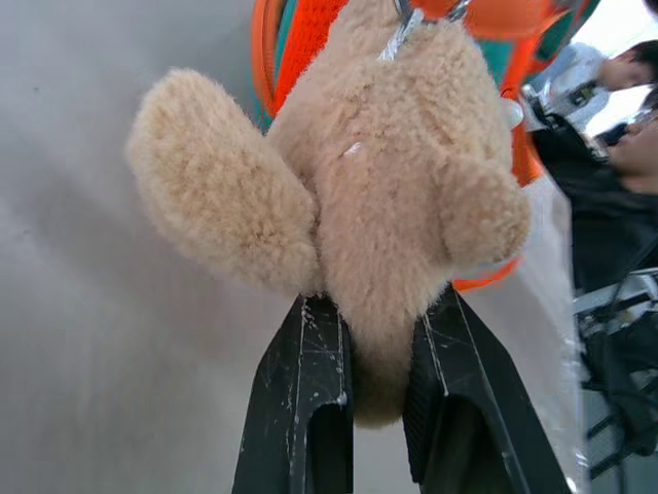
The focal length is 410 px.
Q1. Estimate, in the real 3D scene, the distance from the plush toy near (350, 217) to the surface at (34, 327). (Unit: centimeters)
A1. 8.2 centimeters

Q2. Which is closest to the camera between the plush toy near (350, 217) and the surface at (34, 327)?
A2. The plush toy near (350, 217)

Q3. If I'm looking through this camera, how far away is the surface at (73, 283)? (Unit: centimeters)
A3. 10.7 centimeters

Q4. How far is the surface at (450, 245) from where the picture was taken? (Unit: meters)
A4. 0.069 meters

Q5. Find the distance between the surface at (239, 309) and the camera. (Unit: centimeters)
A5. 13.6 centimeters

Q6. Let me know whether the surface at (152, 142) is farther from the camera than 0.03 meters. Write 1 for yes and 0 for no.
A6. 1

